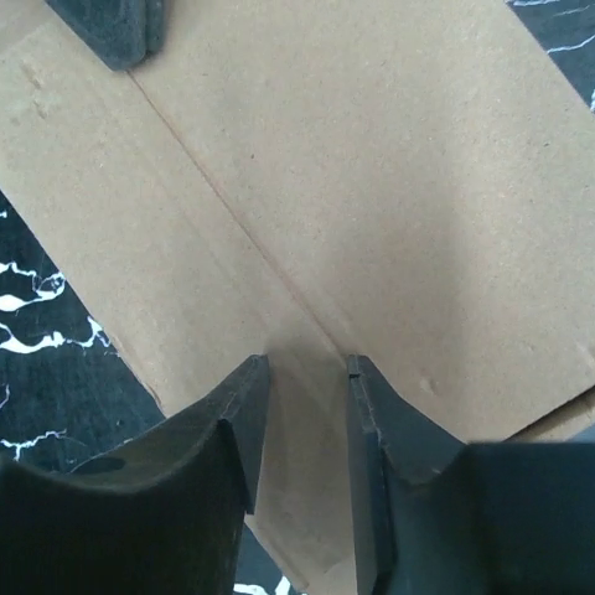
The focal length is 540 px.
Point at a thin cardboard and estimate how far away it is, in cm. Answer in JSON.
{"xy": [345, 186], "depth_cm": 14.7}
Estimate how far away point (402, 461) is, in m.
0.074
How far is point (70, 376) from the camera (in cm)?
22.0
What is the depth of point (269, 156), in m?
0.149
